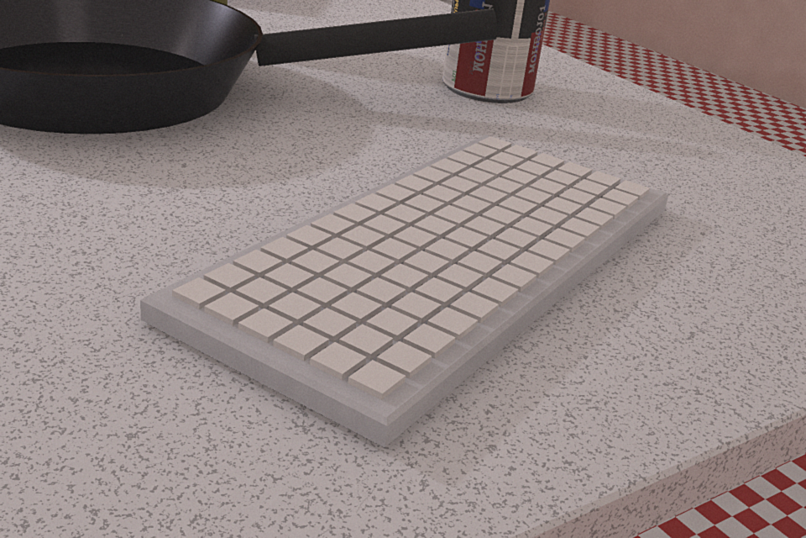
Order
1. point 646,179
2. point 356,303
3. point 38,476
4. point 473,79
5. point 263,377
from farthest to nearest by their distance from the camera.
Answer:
point 473,79
point 646,179
point 356,303
point 263,377
point 38,476

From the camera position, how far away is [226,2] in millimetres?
808

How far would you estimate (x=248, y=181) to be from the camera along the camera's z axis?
563mm

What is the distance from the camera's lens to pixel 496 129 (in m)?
0.69

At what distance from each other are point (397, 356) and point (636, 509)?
0.11 meters

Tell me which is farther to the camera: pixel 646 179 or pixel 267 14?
pixel 267 14

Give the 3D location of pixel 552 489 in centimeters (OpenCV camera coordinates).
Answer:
(5.5, 8.1, 35.2)

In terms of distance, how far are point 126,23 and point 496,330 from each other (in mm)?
483

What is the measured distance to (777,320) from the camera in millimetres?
484

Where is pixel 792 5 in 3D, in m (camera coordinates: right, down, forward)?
(1.555, -1.052, 3.837)

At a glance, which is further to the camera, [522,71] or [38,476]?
[522,71]

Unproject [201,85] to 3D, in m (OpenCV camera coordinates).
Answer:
(-0.129, -0.117, 0.613)

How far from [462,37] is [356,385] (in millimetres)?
385

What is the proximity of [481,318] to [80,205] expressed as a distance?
233mm

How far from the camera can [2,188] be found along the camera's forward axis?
1.707 ft

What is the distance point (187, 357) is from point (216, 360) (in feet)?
0.04

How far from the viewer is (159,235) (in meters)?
0.49

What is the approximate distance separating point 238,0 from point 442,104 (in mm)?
320

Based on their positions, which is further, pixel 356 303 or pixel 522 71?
pixel 522 71

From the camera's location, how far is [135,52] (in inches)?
29.32

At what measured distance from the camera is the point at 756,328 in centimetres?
47.5

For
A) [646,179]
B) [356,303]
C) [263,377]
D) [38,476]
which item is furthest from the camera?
[646,179]

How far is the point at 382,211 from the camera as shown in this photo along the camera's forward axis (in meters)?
0.51
